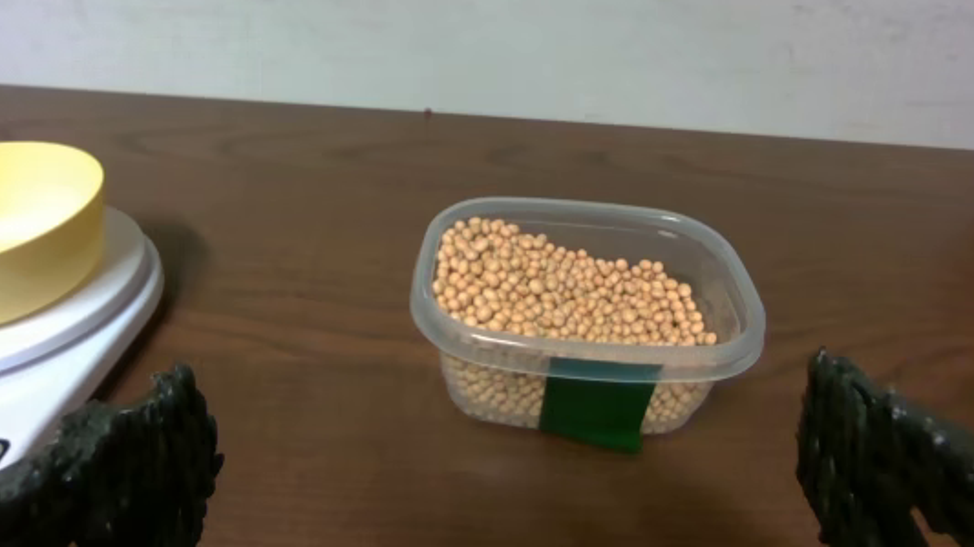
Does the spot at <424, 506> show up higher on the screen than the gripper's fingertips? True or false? false
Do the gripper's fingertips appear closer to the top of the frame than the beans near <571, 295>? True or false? false
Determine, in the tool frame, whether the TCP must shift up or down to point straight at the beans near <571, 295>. down
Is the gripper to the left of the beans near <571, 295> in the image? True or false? true
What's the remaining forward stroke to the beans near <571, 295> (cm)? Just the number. 17
